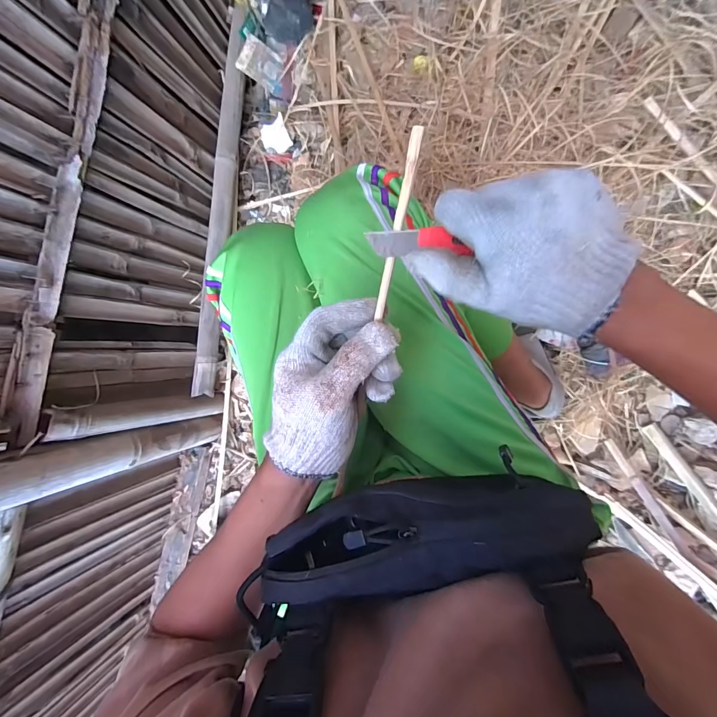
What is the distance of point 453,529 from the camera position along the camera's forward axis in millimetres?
261

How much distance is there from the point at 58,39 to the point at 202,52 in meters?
0.319

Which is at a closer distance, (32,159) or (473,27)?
(32,159)

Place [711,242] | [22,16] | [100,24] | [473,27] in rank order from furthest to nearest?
[473,27] > [711,242] > [100,24] > [22,16]

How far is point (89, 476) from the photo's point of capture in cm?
60.7

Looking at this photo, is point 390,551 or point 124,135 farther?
point 124,135

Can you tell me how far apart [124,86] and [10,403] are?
1.697ft

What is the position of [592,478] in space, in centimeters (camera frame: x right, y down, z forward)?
(44.4, 22.7, 72.5)

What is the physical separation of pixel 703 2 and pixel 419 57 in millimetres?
497

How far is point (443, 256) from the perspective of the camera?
261mm

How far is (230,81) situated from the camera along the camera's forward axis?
2.660 ft

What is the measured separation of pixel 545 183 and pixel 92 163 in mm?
640

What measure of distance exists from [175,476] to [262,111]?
2.836 ft

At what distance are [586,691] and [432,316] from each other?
1.011ft

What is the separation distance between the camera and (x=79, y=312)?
0.612m

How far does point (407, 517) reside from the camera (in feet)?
0.887

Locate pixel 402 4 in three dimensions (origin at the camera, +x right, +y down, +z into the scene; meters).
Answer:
(0.089, -0.711, 0.767)

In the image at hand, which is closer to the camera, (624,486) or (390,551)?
(390,551)

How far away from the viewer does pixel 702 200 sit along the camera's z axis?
0.653 meters

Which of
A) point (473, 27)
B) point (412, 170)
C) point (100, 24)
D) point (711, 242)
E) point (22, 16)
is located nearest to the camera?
point (412, 170)

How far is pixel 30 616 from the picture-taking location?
25.13 inches

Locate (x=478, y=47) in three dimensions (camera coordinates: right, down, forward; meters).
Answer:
(0.228, -0.590, 0.724)

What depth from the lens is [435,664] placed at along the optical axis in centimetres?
22.1
